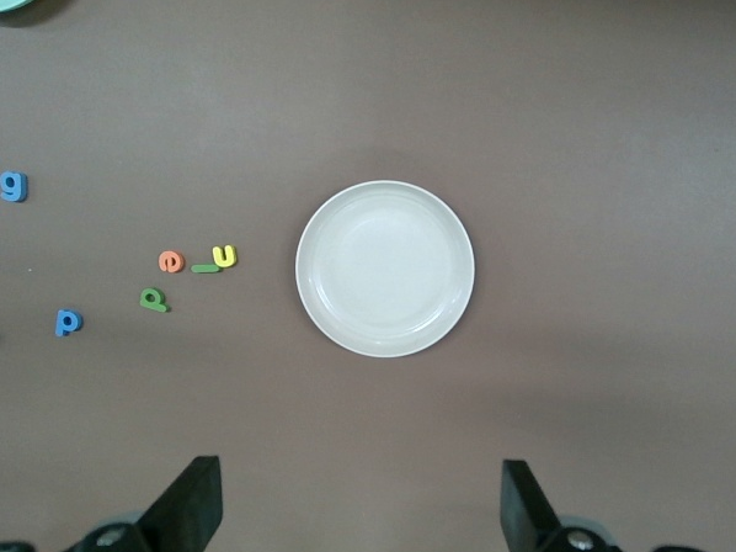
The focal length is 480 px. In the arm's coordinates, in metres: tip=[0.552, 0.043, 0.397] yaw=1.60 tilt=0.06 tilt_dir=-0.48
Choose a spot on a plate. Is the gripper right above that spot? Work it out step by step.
Plate: at (384, 260)
Where the gripper would land: (394, 289)
Error right in the picture ≈ -0.011 m
Error up in the picture ≈ 0.034 m
Picture right, in the arm's axes = (cos(yaw), sin(yaw)) = (cos(1.60), sin(1.60)) = (-0.029, 1.000)
Picture up, in the arm's axes = (-sin(yaw), cos(yaw)) = (-1.000, -0.029)
Move = error right × picture right + error up × picture up = -0.011 × (-0.029, 1.000) + 0.034 × (-1.000, -0.029) = (-0.034, -0.012) m
Goal = tip + move = (0.552, 0.043) + (-0.034, -0.012) = (0.518, 0.031) m
Distance to move = √((-0.034)² + (-0.012)²) = 0.036 m
Lined up (within 0.02 m)? 0.036 ≥ 0.02, so no
